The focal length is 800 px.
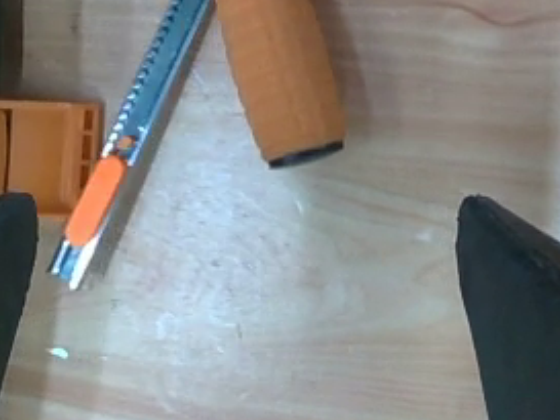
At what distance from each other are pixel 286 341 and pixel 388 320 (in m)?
0.03

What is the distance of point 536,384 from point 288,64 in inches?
4.57

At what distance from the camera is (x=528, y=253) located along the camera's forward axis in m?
0.12

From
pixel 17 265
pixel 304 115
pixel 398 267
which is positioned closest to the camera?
pixel 17 265

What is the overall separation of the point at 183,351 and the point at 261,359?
0.02 metres

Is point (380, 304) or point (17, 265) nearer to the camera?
point (17, 265)

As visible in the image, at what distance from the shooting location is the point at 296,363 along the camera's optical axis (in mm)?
241

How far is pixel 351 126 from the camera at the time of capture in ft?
0.74

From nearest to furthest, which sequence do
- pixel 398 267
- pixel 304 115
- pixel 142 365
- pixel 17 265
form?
pixel 17 265
pixel 304 115
pixel 398 267
pixel 142 365

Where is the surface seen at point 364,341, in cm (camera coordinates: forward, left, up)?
(23.5, -2.4, -3.7)

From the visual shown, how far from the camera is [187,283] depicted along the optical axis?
24.5 cm

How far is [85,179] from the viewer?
0.788 ft

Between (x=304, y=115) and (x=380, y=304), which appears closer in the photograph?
(x=304, y=115)

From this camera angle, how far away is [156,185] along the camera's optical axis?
0.796 feet

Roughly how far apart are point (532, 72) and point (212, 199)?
0.322ft

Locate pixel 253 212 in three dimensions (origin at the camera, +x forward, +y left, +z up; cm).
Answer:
(23.7, 0.8, 0.0)

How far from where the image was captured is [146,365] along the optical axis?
0.25 metres

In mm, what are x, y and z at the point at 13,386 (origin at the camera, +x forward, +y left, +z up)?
(264, 86, -56)

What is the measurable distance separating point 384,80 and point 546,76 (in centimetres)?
4.4

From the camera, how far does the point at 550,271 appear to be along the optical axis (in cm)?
10.7

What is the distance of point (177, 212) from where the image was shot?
9.54 inches

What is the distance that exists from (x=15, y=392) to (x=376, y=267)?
0.12 meters

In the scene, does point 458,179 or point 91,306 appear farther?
point 91,306
